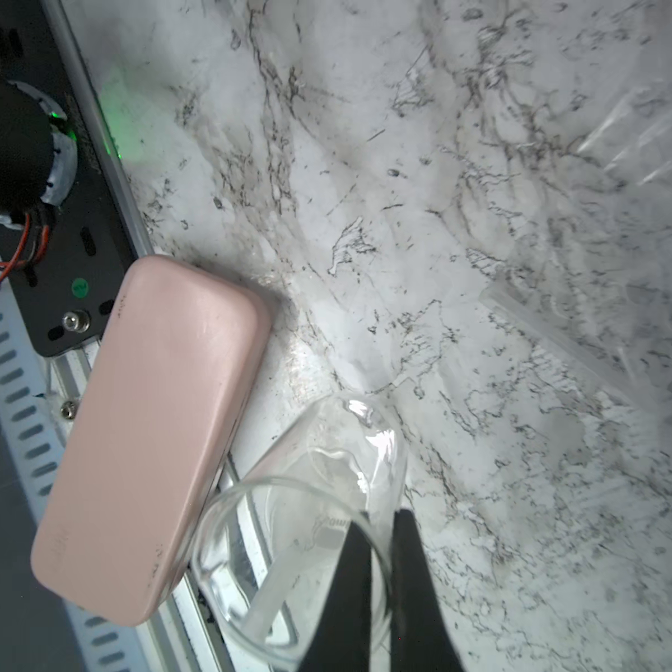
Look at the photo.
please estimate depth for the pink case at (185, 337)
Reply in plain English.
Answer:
The depth is 175 millimetres.
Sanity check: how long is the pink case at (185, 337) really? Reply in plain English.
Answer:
I'd put the pink case at (185, 337) at 163 millimetres.
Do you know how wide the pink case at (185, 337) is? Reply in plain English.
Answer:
Approximately 70 millimetres.
